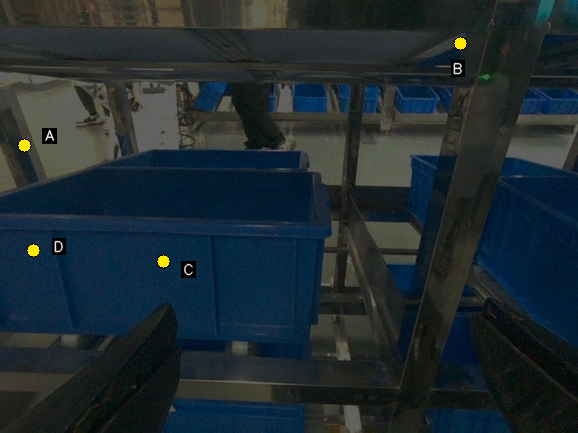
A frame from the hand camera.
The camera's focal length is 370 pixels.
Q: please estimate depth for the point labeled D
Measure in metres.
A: 0.436 metres
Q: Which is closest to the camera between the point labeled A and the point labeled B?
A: the point labeled B
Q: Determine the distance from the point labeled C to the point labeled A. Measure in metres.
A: 0.858 metres
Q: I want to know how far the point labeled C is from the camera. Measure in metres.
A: 0.435 metres
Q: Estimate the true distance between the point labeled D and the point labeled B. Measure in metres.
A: 0.509 metres
